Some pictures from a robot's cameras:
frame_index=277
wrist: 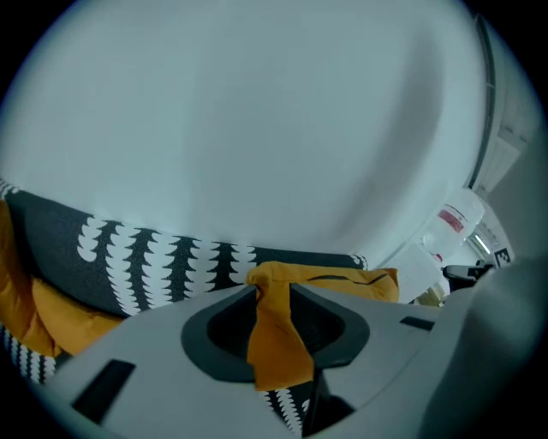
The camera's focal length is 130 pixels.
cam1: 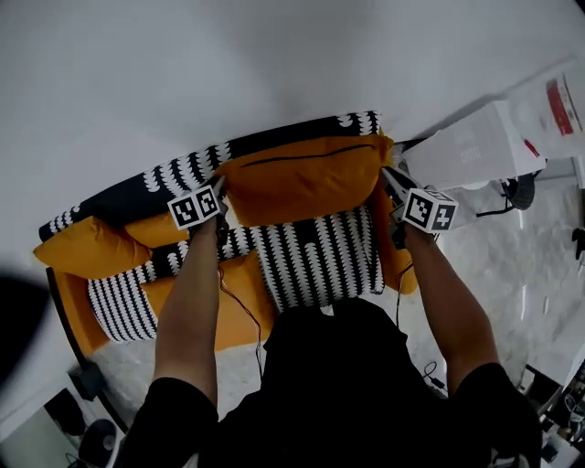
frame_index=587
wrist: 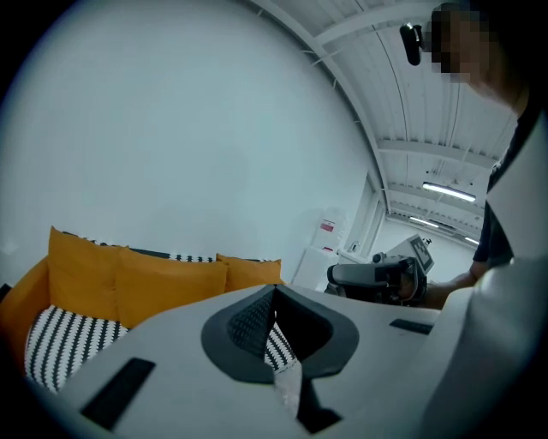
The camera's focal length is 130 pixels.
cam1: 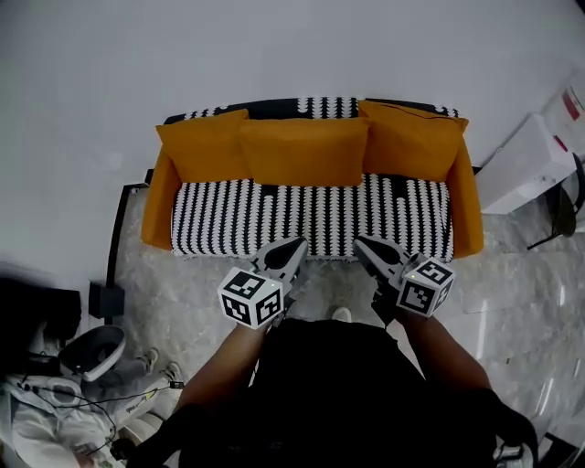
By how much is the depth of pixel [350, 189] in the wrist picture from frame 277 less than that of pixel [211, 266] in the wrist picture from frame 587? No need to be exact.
394 mm
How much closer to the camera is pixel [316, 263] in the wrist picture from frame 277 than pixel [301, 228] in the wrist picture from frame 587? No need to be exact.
990 mm
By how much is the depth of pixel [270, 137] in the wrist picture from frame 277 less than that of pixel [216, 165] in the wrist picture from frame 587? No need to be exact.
563 mm
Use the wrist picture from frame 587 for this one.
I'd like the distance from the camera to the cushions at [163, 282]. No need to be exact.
426 mm
